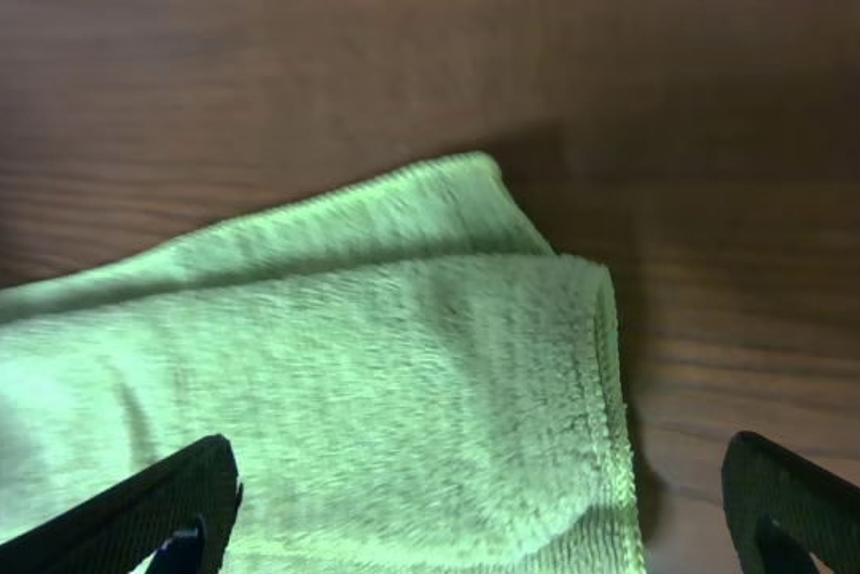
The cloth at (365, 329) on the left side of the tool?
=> yes
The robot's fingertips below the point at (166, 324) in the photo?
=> Yes.
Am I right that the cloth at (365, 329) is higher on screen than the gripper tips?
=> Yes.
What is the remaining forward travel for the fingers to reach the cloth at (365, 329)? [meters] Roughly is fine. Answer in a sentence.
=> Measured along the approach axis, the fingertips are short of the cloth at (365, 329) by 0.06 m.
